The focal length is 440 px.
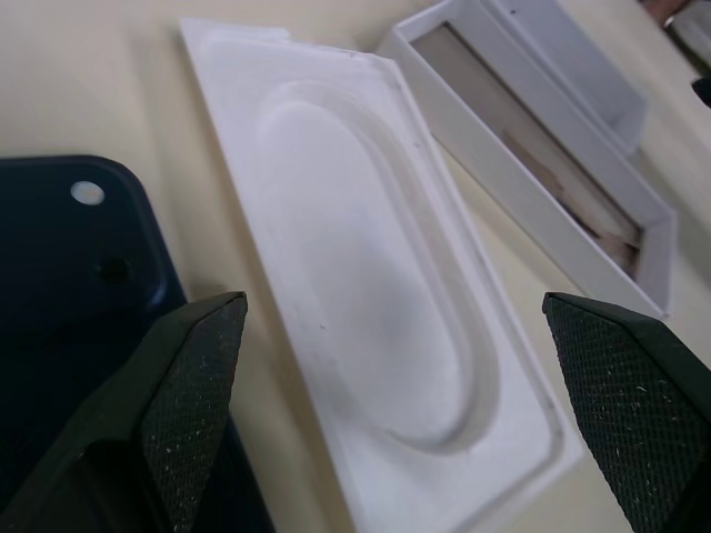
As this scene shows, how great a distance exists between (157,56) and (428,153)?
10.5cm

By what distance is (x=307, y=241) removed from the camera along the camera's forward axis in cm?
13.7

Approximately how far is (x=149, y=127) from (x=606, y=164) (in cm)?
25.1

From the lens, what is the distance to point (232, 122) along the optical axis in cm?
13.9

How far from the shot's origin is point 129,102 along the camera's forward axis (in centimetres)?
13.2

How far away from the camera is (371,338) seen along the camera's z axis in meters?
0.135

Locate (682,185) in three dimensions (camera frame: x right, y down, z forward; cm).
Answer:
(26.7, -6.9, 35.4)

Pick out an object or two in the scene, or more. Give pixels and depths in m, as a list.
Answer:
- white insert (367, 278): 0.144 m

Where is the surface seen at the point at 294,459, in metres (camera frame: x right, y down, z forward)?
(-0.015, 0.048, 0.110)

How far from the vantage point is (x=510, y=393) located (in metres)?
0.155

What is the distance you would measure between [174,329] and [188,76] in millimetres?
107

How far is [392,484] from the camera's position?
11.7cm

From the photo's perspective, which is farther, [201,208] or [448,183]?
[448,183]

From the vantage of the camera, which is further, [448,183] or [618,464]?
[448,183]

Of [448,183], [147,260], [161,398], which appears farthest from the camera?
[448,183]

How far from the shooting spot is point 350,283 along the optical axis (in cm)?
14.0

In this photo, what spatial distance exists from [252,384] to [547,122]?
0.238m

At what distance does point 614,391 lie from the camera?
0.245ft
